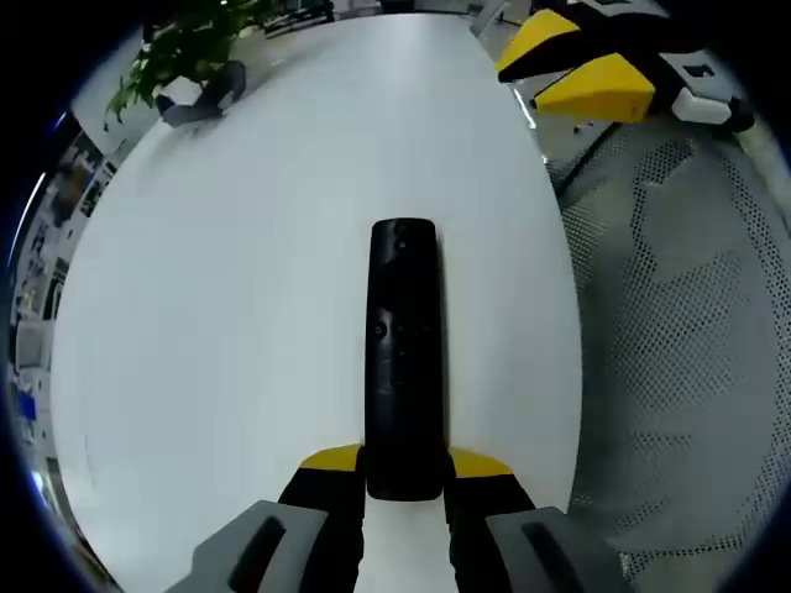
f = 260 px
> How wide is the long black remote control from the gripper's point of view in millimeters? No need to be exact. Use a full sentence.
A gripper closing on the long black remote control needs an opening of about 35 millimeters.
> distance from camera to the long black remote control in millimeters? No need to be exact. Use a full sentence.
The scene depth at the long black remote control is 110 millimeters.
